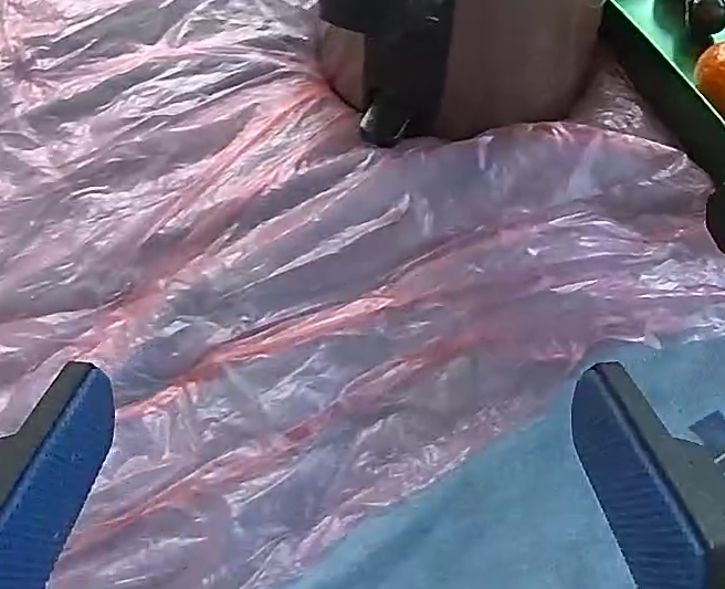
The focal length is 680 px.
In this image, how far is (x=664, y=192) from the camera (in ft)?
0.905

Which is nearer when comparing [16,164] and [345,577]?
[345,577]

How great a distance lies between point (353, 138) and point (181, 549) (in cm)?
18.5

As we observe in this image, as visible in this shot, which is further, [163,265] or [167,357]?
[163,265]

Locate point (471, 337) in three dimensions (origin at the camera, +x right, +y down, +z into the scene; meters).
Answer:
(0.039, 0.016, 0.242)

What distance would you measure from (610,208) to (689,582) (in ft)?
0.742

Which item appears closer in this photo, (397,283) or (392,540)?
(392,540)

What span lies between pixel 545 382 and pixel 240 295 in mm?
115

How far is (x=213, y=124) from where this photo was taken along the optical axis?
29.8 cm

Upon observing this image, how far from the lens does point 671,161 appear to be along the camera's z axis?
0.277 meters

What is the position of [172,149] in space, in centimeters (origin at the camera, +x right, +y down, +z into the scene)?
(-8.5, -6.3, 29.0)

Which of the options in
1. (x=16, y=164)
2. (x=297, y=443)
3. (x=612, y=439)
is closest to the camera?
(x=612, y=439)

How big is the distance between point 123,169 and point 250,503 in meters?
0.159

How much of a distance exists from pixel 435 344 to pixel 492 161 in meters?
0.084

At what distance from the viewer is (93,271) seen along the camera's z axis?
0.841ft

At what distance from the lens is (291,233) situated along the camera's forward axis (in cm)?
26.1

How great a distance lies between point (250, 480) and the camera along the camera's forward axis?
0.699 feet

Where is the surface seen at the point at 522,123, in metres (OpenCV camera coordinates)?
(0.072, -0.075, 0.292)

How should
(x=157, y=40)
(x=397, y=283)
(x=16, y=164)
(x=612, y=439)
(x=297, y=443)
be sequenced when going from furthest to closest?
(x=157, y=40), (x=16, y=164), (x=397, y=283), (x=297, y=443), (x=612, y=439)

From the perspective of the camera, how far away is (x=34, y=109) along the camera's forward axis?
0.972 feet

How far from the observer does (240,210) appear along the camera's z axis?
0.270 metres

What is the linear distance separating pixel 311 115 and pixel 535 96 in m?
0.104

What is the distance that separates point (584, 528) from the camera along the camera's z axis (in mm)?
207
